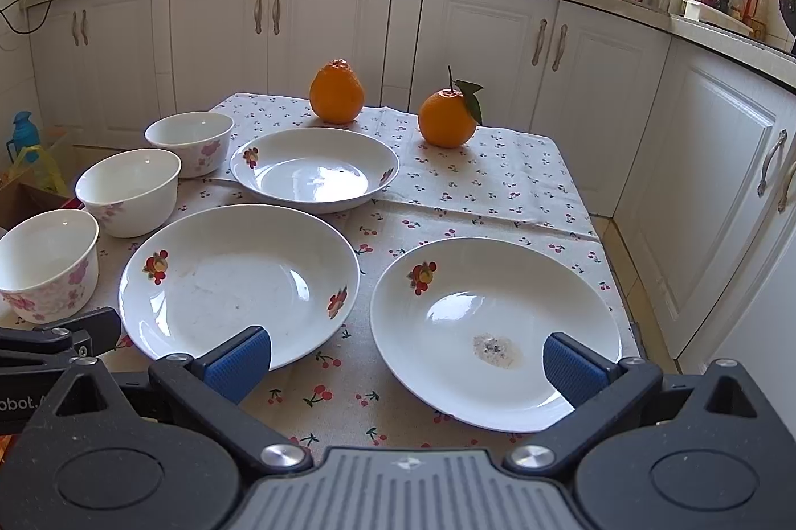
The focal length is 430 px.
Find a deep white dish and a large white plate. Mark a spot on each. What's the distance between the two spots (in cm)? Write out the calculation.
Deep white dish: at (145, 175), depth ≈ 37.5 cm
Large white plate: at (310, 169), depth ≈ 47.9 cm
Difference in the image plane ≈ 15.9 cm
Depth difference = 47.9 − 37.5 = 10.4 cm
Distance = √(difference in the image plane² + depth difference²) = √(15.9² + 10.4²) = 19.0 cm
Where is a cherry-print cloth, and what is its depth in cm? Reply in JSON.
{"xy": [506, 185], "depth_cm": 52.0}
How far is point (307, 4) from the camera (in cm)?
108.3
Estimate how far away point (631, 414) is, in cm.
6.9
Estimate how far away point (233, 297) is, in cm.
30.0
